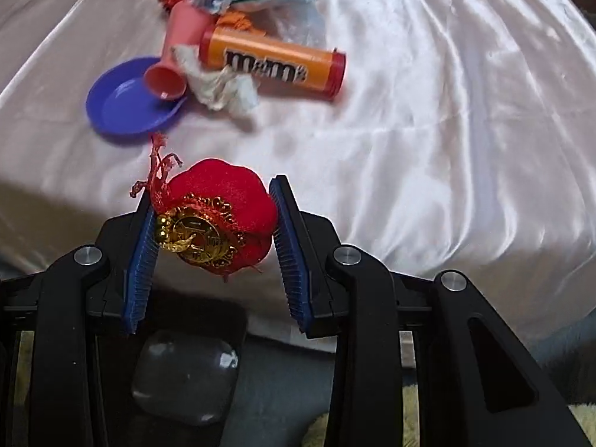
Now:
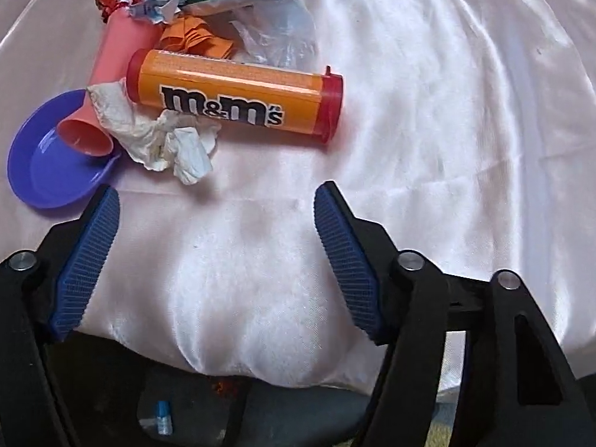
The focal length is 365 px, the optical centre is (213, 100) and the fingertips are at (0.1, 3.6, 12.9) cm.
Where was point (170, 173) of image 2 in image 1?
[224, 111]
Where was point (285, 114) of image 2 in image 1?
[308, 73]
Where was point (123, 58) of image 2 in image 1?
[191, 33]
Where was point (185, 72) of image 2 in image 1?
[242, 42]
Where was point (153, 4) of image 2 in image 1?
out of view
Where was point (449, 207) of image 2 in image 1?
[418, 143]
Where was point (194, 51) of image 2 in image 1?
[245, 31]
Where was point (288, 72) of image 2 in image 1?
[310, 48]
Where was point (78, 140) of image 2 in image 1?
[158, 85]
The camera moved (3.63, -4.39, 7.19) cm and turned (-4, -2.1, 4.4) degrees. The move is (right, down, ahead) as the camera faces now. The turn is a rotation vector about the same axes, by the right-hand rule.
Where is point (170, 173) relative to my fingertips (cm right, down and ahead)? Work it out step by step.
Same point in image 1: (224, 111)
Lens distortion: small
Without the rotation = (224, 111) rotated by (4, 2.1, -4.4) degrees = (237, 84)
Parallax in y = 84 - 173 = -89 px
Pixels from centre = 84 - 100 = -16 px
Depth = (focal length * move down - pixels from centre * move ahead) / parallax = (365 * (-4.39) - (-16) * 7.19) / (-89) = (-1602.35 - (-115.04)) / (-89) = -1487.31 / (-89) = 16.7 cm
Right of the camera = (x - centre x) * depth / focal length = (170 - 213) * 16.7 / 365 = -2.0 cm
Down from the camera = (y - centre y) * depth / focal length = (173 - 100) * 16.7 / 365 = 3.3 cm
From the fingertips = (right, down, depth) - fingertips = (-2.0, 3.3, 16.7) - (0.1, 3.6, 12.9) = (-2.1, -0.3, 3.8) cm
Is that point where the fingertips would close? no
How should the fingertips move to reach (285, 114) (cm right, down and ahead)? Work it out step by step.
Same point in image 1: (308, 73)
Lens distortion: small
Without the rotation = (308, 73) rotated by (4, 2.1, -4.4) degrees = (320, 39)
Parallax in y = 39 - 114 = -75 px
Pixels from centre = 39 - 100 = -61 px
Depth = (focal length * move down - pixels from centre * move ahead) / parallax = (365 * (-4.39) - (-61) * 7.19) / (-75) = (-1602.35 - (-438.59)) / (-75) = -1163.76 / (-75) = 15.5 cm
Right of the camera = (x - centre x) * depth / focal length = (285 - 213) * 15.5 / 365 = 3.1 cm
Down from the camera = (y - centre y) * depth / focal length = (114 - 100) * 15.5 / 365 = 0.6 cm
From the fingertips = (right, down, depth) - fingertips = (3.1, 0.6, 15.5) - (0.1, 3.6, 12.9) = (3.0, -3.0, 2.6) cm
Is that point where the fingertips would close? no
